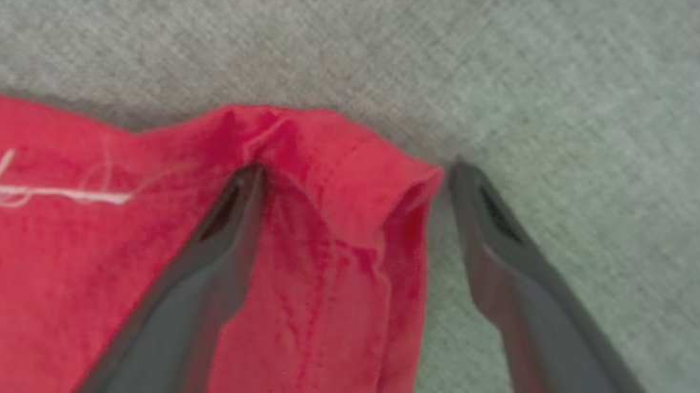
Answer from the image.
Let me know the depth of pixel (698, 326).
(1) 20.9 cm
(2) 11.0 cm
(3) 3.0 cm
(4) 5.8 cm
2
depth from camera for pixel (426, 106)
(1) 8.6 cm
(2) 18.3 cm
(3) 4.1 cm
1
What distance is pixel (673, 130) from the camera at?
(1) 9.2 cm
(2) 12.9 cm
1
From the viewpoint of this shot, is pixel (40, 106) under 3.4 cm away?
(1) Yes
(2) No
2
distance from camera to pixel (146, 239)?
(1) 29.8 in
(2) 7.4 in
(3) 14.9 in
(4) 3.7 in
4
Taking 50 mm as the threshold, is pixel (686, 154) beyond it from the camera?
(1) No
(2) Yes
2
